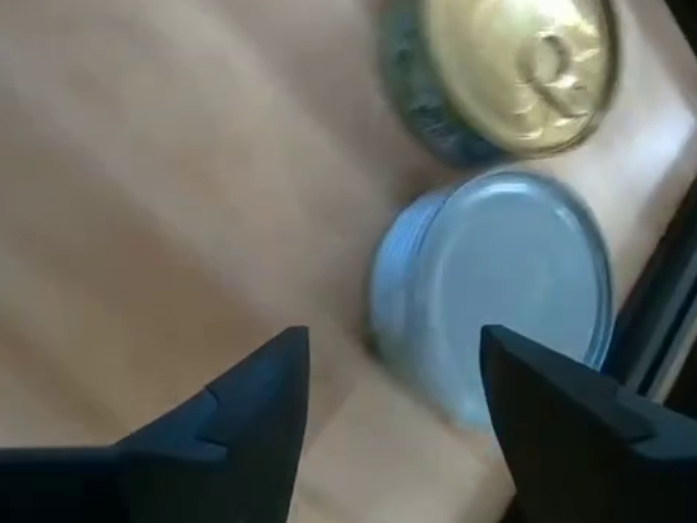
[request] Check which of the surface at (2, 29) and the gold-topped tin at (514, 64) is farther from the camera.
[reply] The gold-topped tin at (514, 64) is deeper.
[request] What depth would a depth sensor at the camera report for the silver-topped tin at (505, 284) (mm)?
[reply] I'd estimate 157mm.
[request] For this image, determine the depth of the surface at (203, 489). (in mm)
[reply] Roughly 51mm.
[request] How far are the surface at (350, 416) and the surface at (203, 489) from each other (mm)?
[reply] About 123mm, straight-line.
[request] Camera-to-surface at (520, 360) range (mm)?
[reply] It's roughly 85mm from the lens.
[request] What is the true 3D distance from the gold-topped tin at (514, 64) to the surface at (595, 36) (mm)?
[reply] About 45mm, straight-line.
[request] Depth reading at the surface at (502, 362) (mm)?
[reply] That's 93mm.
